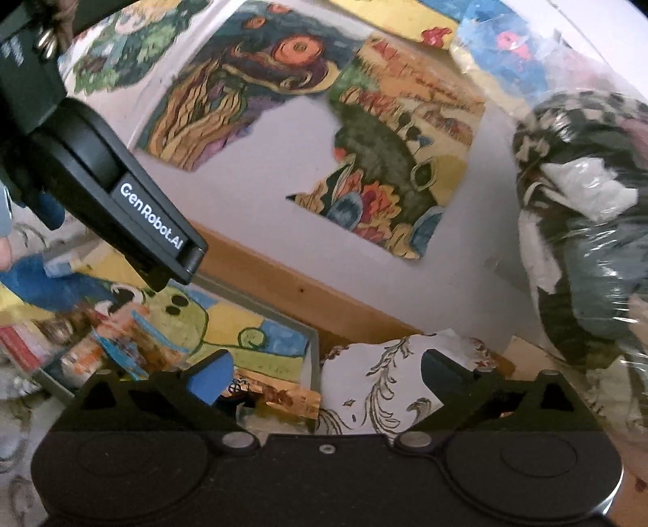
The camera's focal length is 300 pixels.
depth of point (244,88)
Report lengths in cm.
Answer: 41.4 centimeters
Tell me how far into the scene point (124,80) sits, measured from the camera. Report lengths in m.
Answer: 0.379 meters
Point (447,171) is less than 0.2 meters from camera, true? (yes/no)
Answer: no
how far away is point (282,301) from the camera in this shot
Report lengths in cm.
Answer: 40.4 centimeters
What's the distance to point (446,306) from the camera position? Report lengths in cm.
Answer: 50.1 centimeters
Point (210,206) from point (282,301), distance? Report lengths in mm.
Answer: 192 millimeters
